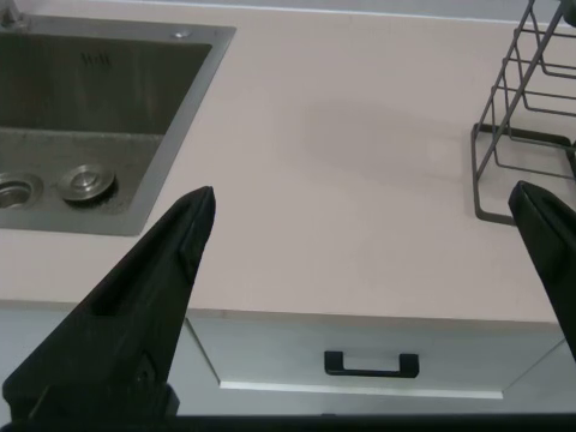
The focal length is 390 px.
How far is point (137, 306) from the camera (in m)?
0.08
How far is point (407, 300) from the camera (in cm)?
32.7
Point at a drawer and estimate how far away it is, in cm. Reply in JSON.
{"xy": [475, 358], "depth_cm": 40.7}
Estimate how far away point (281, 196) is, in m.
0.40
